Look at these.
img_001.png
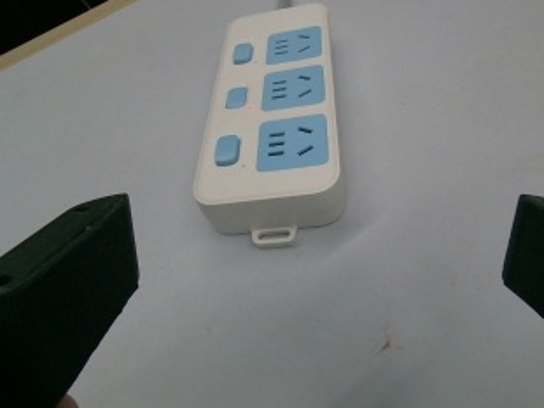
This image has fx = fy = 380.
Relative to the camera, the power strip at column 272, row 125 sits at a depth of 19.5 centimeters.
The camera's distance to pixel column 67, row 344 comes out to 6.9 centimeters.
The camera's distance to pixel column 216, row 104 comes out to 21.8 centimeters.
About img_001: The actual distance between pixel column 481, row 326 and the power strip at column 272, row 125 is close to 13.1 centimeters.
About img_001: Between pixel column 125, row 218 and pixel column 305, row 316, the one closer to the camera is pixel column 125, row 218.
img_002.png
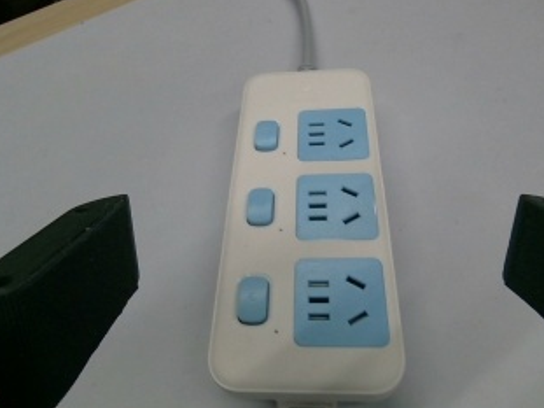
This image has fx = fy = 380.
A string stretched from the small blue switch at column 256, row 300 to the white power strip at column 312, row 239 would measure 3.4 centimeters.
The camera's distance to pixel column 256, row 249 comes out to 15.9 centimeters.
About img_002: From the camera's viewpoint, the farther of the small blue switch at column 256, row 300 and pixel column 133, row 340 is pixel column 133, row 340.
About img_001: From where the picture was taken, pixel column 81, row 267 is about 7.3 centimeters away.
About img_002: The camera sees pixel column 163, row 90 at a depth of 26.8 centimeters.
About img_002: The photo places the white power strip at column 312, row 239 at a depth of 15.7 centimeters.
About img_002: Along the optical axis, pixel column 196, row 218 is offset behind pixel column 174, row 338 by 3.3 centimeters.
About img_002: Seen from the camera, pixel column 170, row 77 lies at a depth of 27.3 centimeters.
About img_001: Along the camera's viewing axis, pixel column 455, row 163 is 18.9 centimeters out.
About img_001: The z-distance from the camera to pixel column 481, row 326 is 14.4 centimeters.
